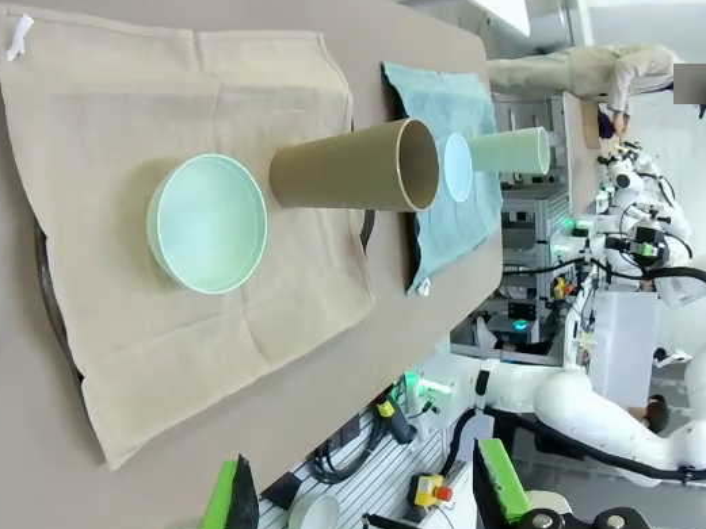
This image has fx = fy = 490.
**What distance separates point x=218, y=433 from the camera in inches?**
20.0 inches

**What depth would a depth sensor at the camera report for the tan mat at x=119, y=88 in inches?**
14.8 inches

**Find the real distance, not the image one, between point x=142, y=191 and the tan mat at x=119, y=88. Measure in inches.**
3.8 inches

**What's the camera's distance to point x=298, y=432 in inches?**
25.3 inches

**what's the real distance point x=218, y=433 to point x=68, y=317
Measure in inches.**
9.1 inches

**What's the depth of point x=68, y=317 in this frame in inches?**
13.6 inches

